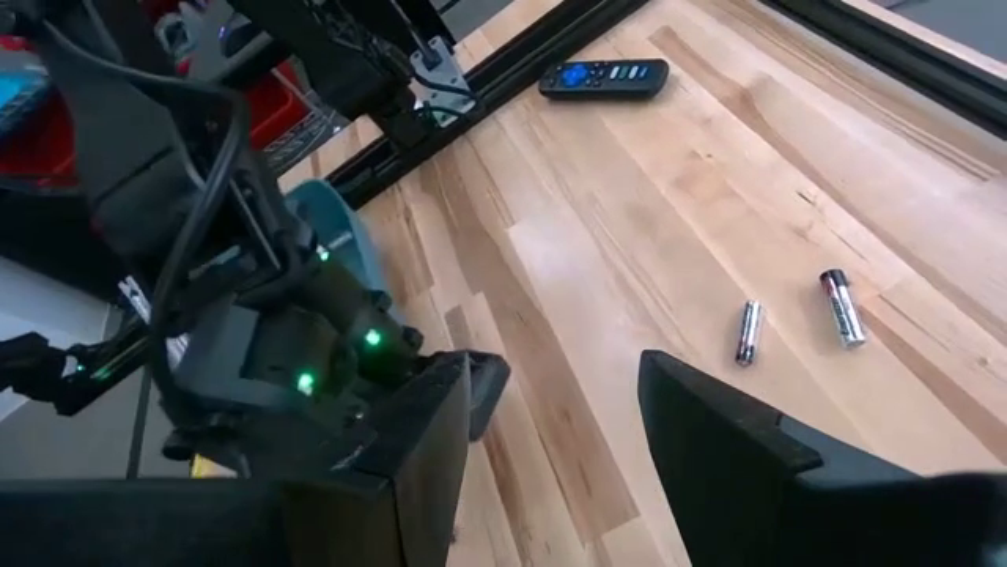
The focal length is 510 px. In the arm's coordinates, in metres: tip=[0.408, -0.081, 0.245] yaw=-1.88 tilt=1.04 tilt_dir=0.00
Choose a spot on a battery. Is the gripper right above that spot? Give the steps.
Battery: at (834, 281)
Spot straight below the gripper: (734, 538)
Gap right in the image: about 0.097 m
Gap up in the image: about 0.141 m
Image right, in the arm's axes = (cos(yaw), sin(yaw)) = (cos(-1.88), sin(-1.88)) = (-0.304, -0.953)
Image up, in the arm's axes = (-sin(yaw), cos(yaw)) = (0.953, -0.304)
Move = gap right * image right + gap up * image up = 0.097 * (-0.304, -0.953) + 0.141 * (0.953, -0.304) = (0.105, -0.135) m
New position = tip + move = (0.408, -0.081) + (0.105, -0.135) = (0.513, -0.216) m
Distance to move = sqrt(0.105^2 + (-0.135)^2) = 0.171 m
Lined up (within 0.02 m)? 0.171 >= 0.02, so no
